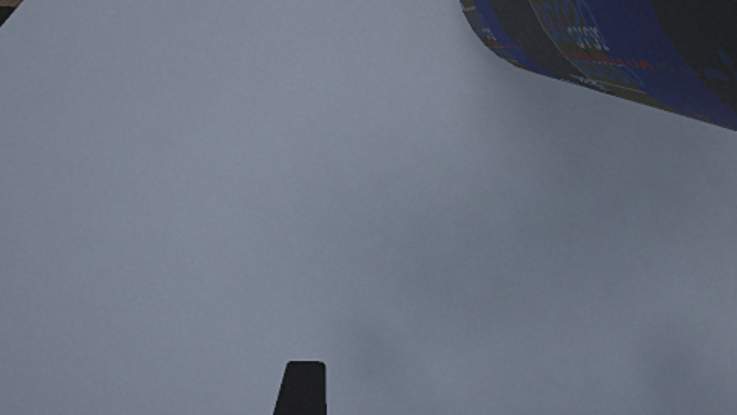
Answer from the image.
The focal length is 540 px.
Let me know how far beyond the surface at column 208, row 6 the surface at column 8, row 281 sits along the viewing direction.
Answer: 25 mm
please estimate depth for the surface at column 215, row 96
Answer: 139 mm
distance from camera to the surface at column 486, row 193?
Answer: 145 mm
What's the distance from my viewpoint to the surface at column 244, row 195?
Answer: 148 mm
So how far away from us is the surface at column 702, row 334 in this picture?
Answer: 157 mm
